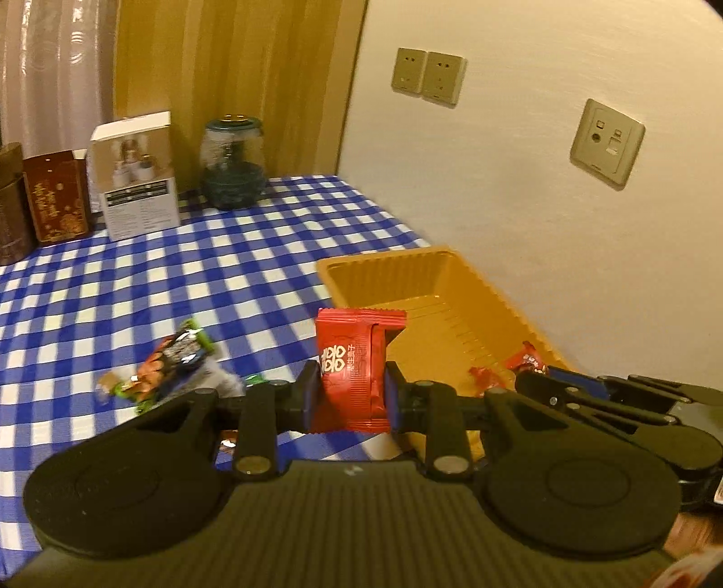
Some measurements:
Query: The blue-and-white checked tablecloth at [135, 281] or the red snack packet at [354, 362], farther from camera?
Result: blue-and-white checked tablecloth
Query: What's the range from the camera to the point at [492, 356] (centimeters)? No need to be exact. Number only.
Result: 39
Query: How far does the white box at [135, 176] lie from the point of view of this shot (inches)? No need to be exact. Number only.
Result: 17
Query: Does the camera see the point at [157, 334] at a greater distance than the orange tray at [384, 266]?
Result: No.
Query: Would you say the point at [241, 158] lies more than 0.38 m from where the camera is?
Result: Yes.
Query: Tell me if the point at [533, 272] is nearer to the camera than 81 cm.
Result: Yes.
